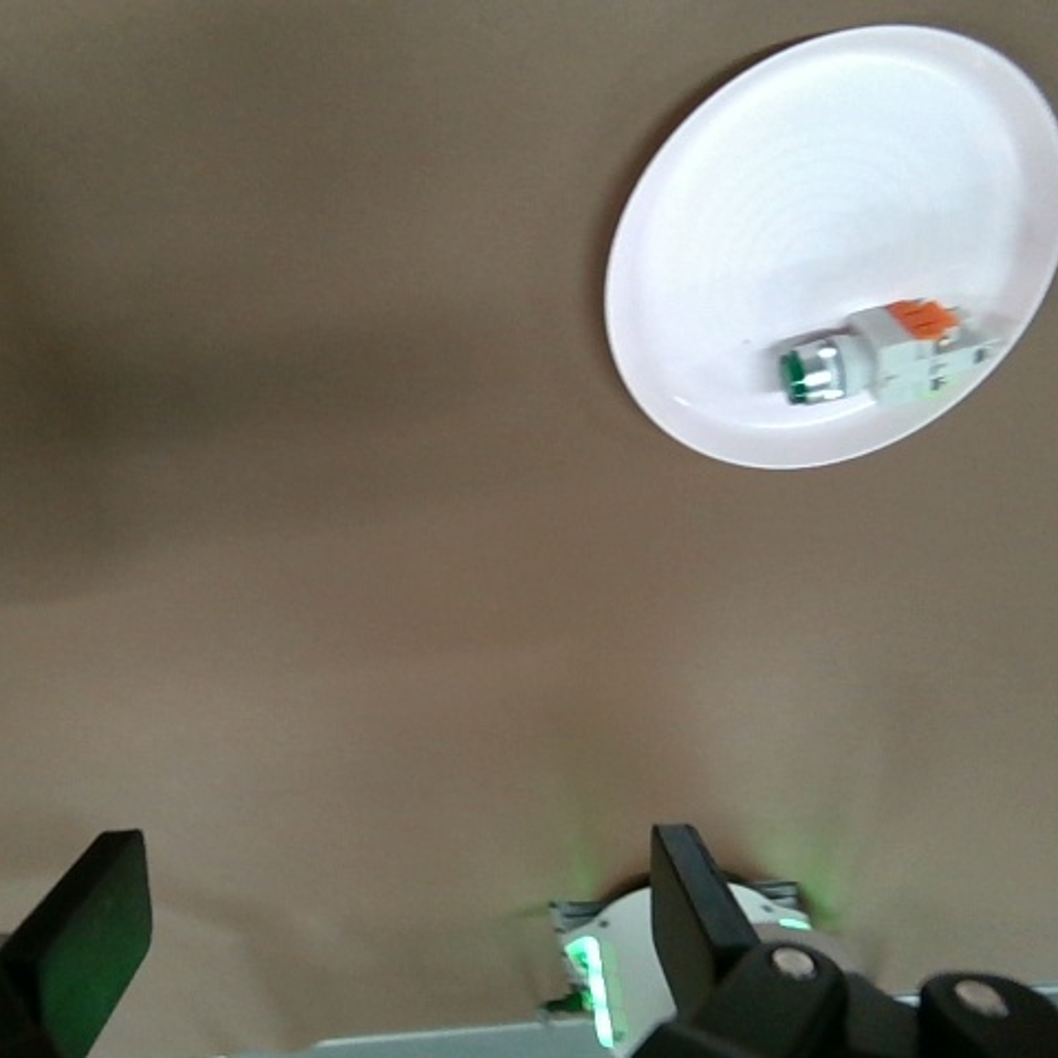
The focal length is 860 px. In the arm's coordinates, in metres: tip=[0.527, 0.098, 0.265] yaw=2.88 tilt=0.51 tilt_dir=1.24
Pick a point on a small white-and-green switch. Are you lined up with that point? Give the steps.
Small white-and-green switch: at (873, 353)
Spot straight below the gripper: (446, 316)
Error right in the picture ≈ 0.183 m
Error up in the picture ≈ -0.007 m
Picture right, in the arm's axes = (cos(yaw), sin(yaw)) = (cos(2.88), sin(2.88)) = (-0.966, 0.259)
Picture up, in the arm's axes = (-sin(yaw), cos(yaw)) = (-0.259, -0.966)
Move = error right · picture right + error up · picture up = 0.183 · (-0.966, 0.259) + (-0.007) · (-0.259, -0.966) = (-0.175, 0.054) m
New position = tip + move = (0.527, 0.098) + (-0.175, 0.054) = (0.352, 0.152) m
Length of the move = √((-0.175)² + 0.054²) = 0.183 m
Lined up (within 0.02 m)? 0.183 ≥ 0.02, so no
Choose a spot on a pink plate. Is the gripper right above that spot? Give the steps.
Pink plate: at (781, 199)
Spot straight below the gripper: (446, 316)
Error right in the picture ≈ 0.139 m
Error up in the picture ≈ 0.051 m
Picture right, in the arm's axes = (cos(yaw), sin(yaw)) = (cos(2.88), sin(2.88)) = (-0.966, 0.259)
Picture up, in the arm's axes = (-sin(yaw), cos(yaw)) = (-0.259, -0.966)
Move = error right · picture right + error up · picture up = 0.139 · (-0.966, 0.259) + 0.051 · (-0.259, -0.966) = (-0.147, -0.013) m
New position = tip + move = (0.527, 0.098) + (-0.147, -0.013) = (0.380, 0.085) m
Length of the move = √((-0.147)² + (-0.013)²) = 0.148 m
Lined up (within 0.02 m)? 0.148 ≥ 0.02, so no
